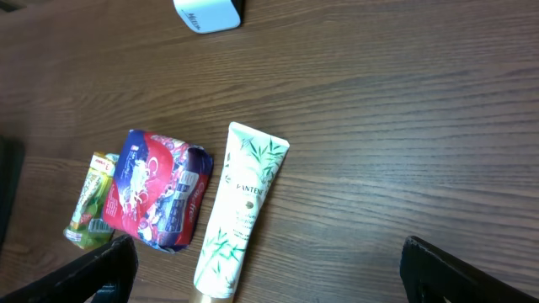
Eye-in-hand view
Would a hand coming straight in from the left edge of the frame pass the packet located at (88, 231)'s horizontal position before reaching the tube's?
Yes.
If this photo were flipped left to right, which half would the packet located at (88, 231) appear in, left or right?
Right.
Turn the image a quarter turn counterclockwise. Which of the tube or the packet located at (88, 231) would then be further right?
The packet.
